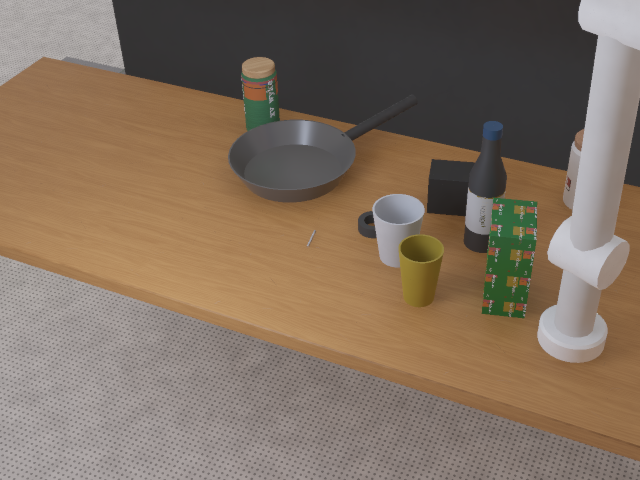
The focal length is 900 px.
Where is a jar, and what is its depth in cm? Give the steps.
Location: (260, 92)
Edges: (257, 57), (263, 123)
Size in pixels = √((263 - 257)² + (123 - 57)²) = 66 px
True size ≈ 12.8 cm
Distance = focal length · true size / size in pixels = 900 · 12.8 / 66 = 174.5 cm
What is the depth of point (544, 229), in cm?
156.7
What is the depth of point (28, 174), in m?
1.748
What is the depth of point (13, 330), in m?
2.753
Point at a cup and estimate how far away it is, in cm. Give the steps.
Location: (420, 273)
Edges: (421, 234), (421, 306)
Size in pixels = 306 - 234 = 72 px
True size ≈ 11.3 cm
Distance = focal length · true size / size in pixels = 900 · 11.3 / 72 = 141.2 cm
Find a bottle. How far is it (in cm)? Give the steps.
Location: (484, 188)
Edges: (468, 185), (505, 188)
Size in pixels = √((505 - 468)² + (188 - 185)²) = 37 px
True size ≈ 5.9 cm
Distance = focal length · true size / size in pixels = 900 · 5.9 / 37 = 143.5 cm
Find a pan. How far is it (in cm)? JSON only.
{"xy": [300, 155], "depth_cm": 176.3}
